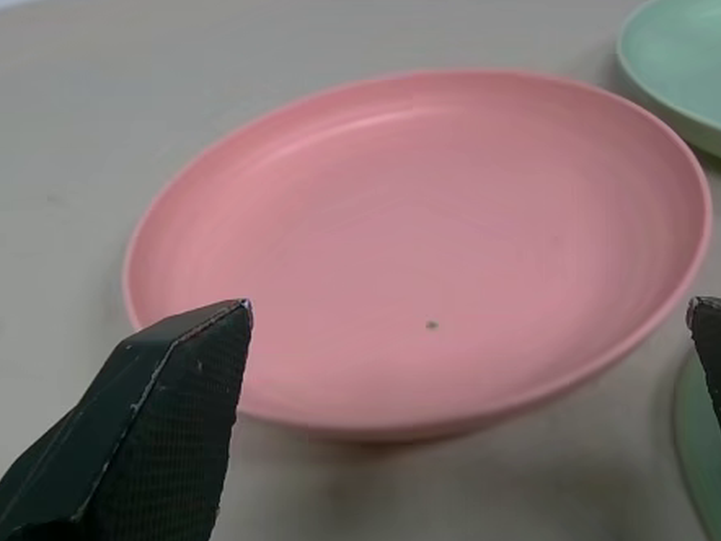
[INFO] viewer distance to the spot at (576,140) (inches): 10.0
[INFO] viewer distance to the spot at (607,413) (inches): 6.6
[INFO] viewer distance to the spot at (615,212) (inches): 8.6
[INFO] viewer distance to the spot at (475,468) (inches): 6.4
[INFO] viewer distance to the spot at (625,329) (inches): 6.9
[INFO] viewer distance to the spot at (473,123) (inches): 11.1
